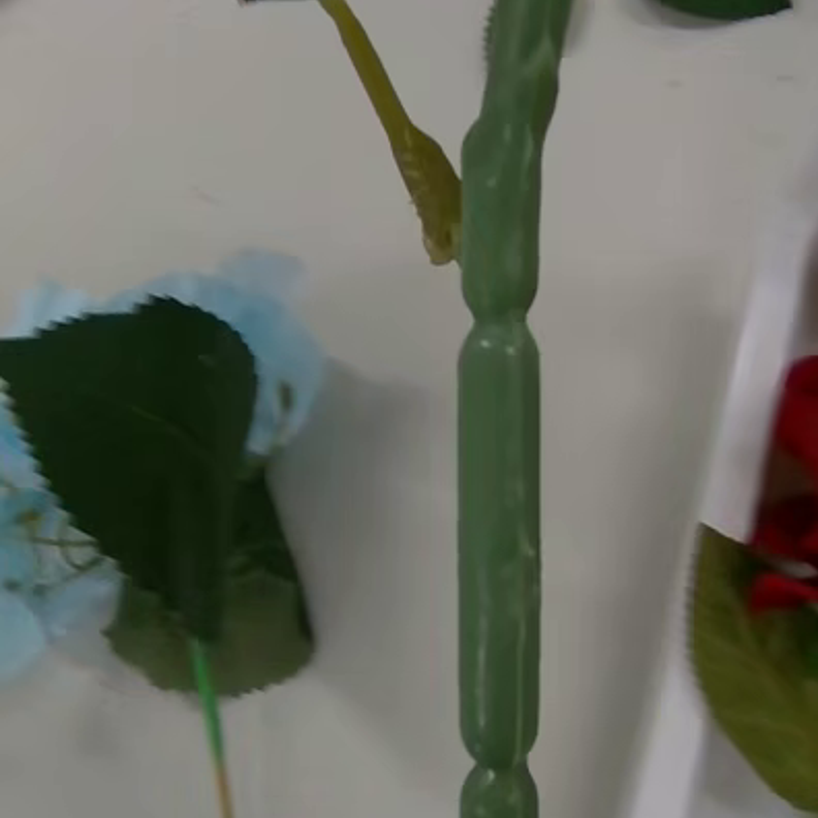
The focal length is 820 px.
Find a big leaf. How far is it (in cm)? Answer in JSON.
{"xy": [810, 738], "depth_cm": 19.4}
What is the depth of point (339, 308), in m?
0.300
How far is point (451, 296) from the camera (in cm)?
28.5
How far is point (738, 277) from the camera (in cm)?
25.2
